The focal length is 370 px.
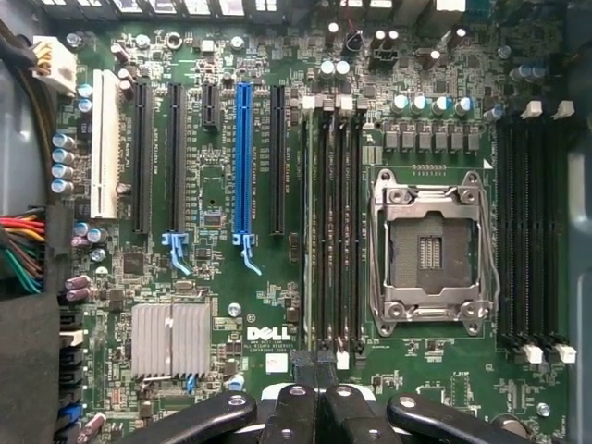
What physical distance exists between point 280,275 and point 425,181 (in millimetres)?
109

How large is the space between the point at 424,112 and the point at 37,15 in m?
0.243

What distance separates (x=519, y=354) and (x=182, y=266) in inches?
8.04

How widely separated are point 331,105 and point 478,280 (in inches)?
5.57

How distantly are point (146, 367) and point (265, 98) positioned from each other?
0.588 feet

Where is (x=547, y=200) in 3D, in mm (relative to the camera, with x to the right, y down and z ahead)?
(163, -17, 233)

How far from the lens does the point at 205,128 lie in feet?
0.739

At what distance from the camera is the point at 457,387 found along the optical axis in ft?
0.756

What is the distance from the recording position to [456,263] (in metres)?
0.229

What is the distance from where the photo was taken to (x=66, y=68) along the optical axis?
0.700 feet

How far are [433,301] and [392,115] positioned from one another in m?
0.120

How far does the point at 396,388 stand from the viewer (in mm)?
229

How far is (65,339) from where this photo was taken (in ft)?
0.684

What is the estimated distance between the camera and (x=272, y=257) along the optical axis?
22.8 cm

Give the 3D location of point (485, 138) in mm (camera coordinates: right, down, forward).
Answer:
(123, -57, 235)

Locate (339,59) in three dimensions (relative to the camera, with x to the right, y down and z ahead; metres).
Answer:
(0.029, -0.107, 0.232)

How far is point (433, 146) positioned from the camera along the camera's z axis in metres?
0.231

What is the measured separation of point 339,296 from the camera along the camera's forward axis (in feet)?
0.740
